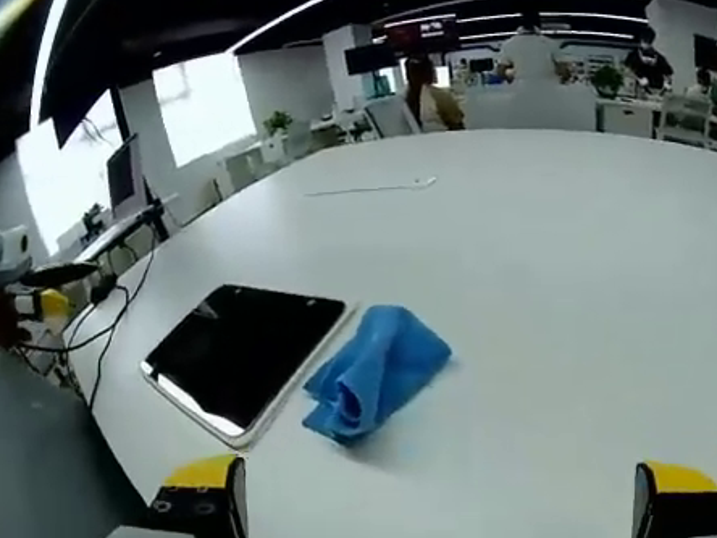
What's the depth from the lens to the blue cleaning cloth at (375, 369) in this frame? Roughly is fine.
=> around 7 inches
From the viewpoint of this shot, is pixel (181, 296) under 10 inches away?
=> no
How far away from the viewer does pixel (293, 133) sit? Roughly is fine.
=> around 153 inches
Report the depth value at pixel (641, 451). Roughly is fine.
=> around 4 inches
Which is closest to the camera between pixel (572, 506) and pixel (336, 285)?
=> pixel (572, 506)
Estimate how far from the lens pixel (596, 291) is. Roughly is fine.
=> around 9 inches
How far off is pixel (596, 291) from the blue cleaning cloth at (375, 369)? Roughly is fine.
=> around 8 inches
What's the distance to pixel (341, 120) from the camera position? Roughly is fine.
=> around 160 inches
